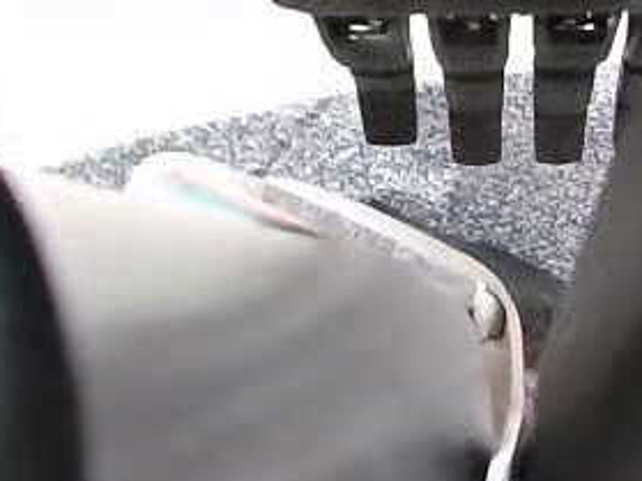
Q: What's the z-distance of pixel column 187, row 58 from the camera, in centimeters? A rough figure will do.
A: 54cm.
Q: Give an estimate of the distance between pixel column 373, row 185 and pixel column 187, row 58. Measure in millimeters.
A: 161mm.
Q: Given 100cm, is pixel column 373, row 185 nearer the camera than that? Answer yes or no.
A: Yes.
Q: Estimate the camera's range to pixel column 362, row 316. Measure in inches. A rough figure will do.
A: 3in.
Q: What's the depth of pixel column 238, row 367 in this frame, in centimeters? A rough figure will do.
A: 7cm.
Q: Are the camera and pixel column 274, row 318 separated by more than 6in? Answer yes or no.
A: No.
